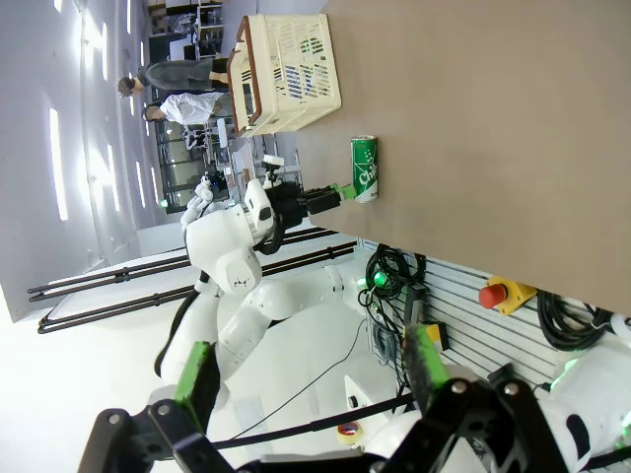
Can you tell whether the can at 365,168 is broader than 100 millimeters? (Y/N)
N

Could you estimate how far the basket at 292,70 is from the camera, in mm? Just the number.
745

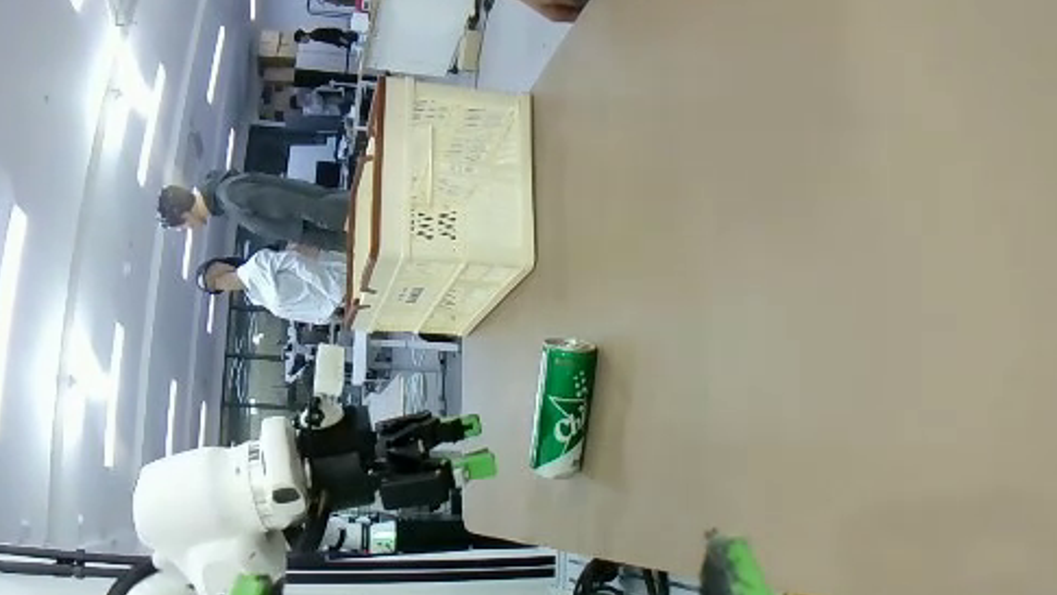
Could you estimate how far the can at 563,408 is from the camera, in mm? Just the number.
774

